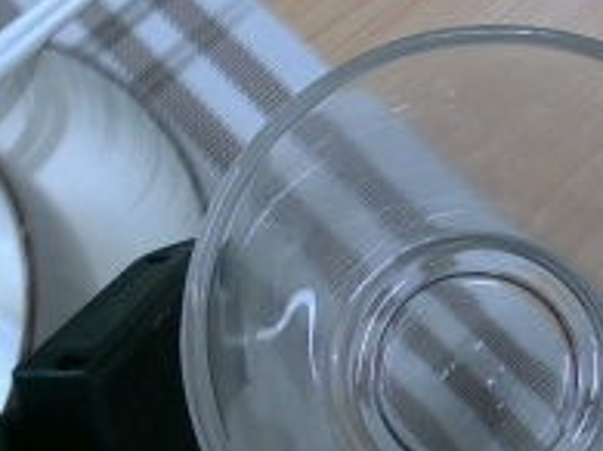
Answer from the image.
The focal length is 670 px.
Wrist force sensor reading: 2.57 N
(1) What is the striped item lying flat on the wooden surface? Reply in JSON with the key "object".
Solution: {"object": "placemat"}
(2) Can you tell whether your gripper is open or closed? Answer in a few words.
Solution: Can't tell from this view
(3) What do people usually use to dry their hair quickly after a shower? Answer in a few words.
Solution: A hair dryer
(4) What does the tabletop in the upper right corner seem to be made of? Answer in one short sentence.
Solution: It seems to be made of light-coloured wood.
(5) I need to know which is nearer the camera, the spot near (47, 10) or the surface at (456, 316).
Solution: the surface at (456, 316)
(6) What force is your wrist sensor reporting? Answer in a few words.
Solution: 2.57 N
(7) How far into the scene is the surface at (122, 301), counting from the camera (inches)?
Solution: 3.3 inches
